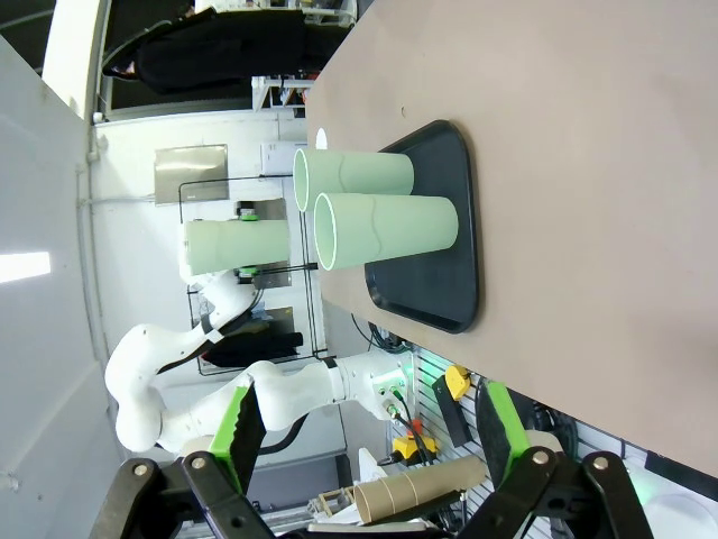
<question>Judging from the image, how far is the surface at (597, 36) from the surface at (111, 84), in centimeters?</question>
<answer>464.0</answer>
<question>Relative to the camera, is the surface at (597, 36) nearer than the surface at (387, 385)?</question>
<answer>Yep.</answer>
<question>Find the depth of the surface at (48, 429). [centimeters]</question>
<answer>215.5</answer>
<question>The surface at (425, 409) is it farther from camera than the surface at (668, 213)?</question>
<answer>Yep.</answer>
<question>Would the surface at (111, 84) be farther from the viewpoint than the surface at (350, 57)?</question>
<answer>Yep.</answer>
